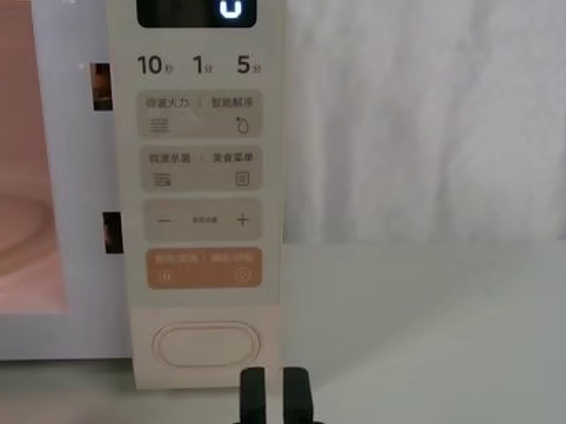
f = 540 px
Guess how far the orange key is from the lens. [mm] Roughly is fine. around 278mm
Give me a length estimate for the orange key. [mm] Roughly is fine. around 58mm
